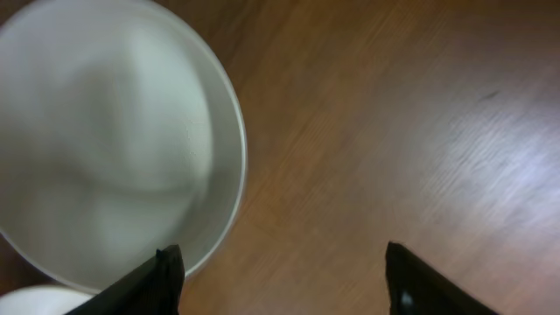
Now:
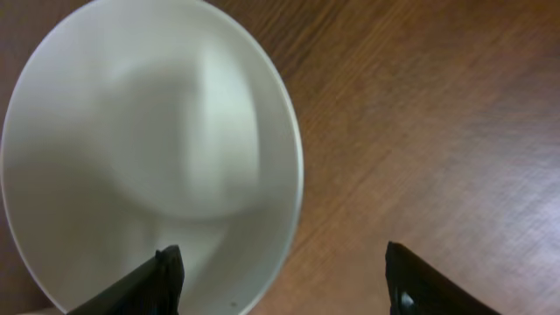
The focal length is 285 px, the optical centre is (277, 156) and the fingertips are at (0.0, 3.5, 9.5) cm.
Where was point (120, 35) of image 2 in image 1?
[61, 36]
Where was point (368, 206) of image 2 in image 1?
[303, 158]
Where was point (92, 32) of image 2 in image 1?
[33, 36]
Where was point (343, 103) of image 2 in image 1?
[275, 80]
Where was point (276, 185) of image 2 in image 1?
[226, 158]
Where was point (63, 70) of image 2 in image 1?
[10, 73]
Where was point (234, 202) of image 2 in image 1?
[189, 176]
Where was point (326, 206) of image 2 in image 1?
[271, 162]
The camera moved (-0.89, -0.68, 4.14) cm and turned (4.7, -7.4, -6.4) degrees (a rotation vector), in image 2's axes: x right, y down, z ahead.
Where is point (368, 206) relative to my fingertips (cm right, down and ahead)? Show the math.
Same point in image 1: (303, 158)
Lens distortion: small
Corrected for the turn = (303, 158) rotated by (-4.7, 7.4, 6.4) degrees = (339, 187)
Parallax in x = 339 - 368 = -29 px
Pixels from centre = 339 - 277 = 62 px
Depth = (focal length * move right - pixels from centre * move ahead) / parallax = (285 * (-0.89) - 62 * 4.14) / (-29) = (-253.65 - 256.68) / (-29) = -510.33 / (-29) = 17.6 cm
Right of the camera = (x - centre x) * depth / focal length = (368 - 277) * 17.6 / 285 = 5.6 cm
Down from the camera = (y - centre y) * depth / focal length = (206 - 156) * 17.6 / 285 = 3.1 cm
From the fingertips = (right, down, depth) - fingertips = (5.6, 3.1, 17.6) - (0.0, 3.5, 9.5) = (5.6, -0.4, 8.1) cm
If I closed now, would that point be between the fingertips? no
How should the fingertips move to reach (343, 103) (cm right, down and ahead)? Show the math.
Same point in image 1: (275, 80)
Lens distortion: small
Corrected for the turn = (275, 80) rotated by (-4.7, 7.4, 6.4) degrees = (319, 106)
Parallax in x = 319 - 343 = -24 px
Pixels from centre = 319 - 277 = 42 px
Depth = (focal length * move right - pixels from centre * move ahead) / parallax = (285 * (-0.89) - 42 * 4.14) / (-24) = (-253.65 - 173.88) / (-24) = -427.53 / (-24) = 17.8 cm
Right of the camera = (x - centre x) * depth / focal length = (343 - 277) * 17.8 / 285 = 4.1 cm
Down from the camera = (y - centre y) * depth / focal length = (103 - 156) * 17.8 / 285 = -3.3 cm
From the fingertips = (right, down, depth) - fingertips = (4.1, -3.3, 17.8) - (0.0, 3.5, 9.5) = (4.1, -6.8, 8.3) cm
If I closed now, would that point be between the fingertips? no
